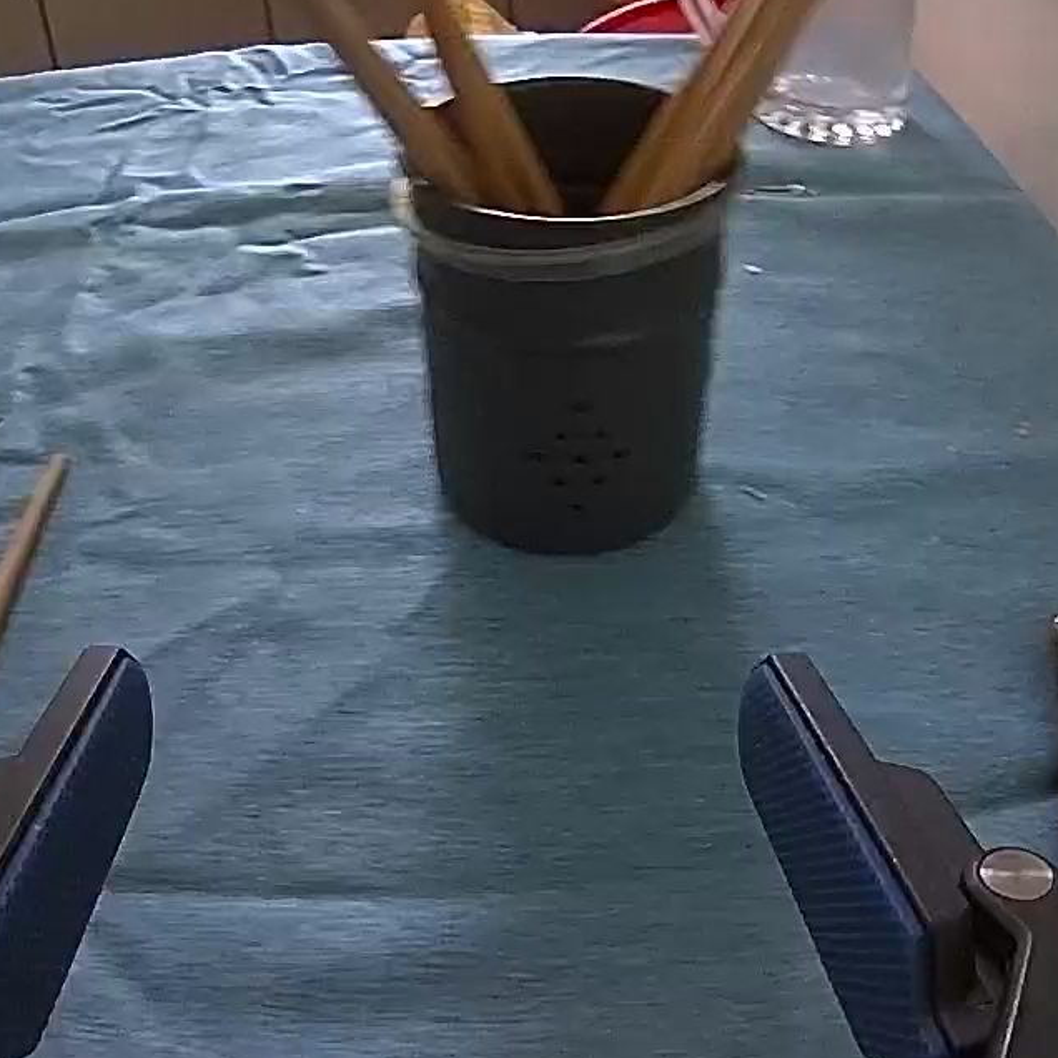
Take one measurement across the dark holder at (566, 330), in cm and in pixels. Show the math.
Actual size ~ 12.4 cm
Edge pixels: (522, 549), (580, 79)
Size in the image = sqrt((580 - 522)**2 + (549 - 79)**2) = 474 px
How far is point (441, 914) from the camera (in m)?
0.187
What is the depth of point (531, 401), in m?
0.233
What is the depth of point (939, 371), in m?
0.310
